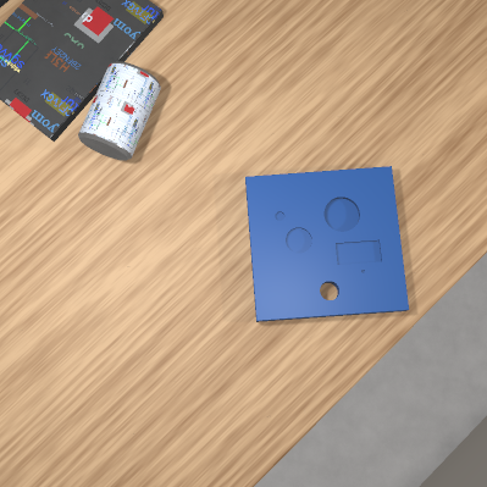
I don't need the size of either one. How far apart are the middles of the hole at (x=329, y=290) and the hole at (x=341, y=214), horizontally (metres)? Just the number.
0.10
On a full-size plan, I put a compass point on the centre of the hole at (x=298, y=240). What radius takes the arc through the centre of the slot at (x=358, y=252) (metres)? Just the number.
0.08
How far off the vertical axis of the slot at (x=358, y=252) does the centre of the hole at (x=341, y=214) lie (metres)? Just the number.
0.05
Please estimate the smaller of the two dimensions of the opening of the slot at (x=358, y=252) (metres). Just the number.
0.03
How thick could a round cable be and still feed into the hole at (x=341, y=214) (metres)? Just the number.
0.05
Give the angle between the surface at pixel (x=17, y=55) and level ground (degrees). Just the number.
0
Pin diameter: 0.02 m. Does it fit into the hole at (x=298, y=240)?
yes
